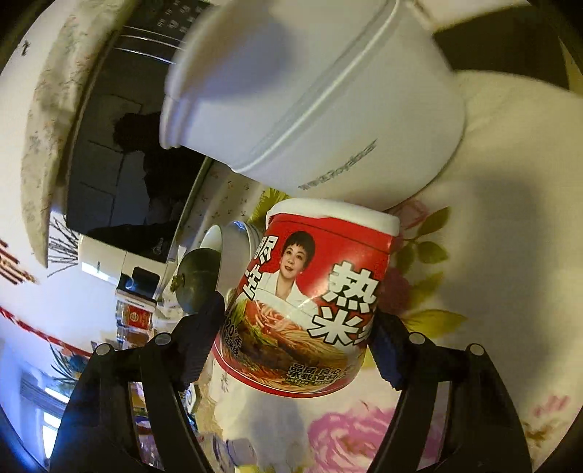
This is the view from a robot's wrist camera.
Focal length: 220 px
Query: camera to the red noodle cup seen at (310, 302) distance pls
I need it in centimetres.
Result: ~7.9 centimetres
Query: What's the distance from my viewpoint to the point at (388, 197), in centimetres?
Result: ~14.6 centimetres
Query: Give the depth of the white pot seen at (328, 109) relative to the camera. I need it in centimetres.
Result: ~9.1 centimetres
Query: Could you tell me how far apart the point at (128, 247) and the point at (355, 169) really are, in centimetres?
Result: ~40.1 centimetres
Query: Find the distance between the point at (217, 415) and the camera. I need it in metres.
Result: ~0.294 metres
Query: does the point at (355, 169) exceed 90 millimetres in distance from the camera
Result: Yes
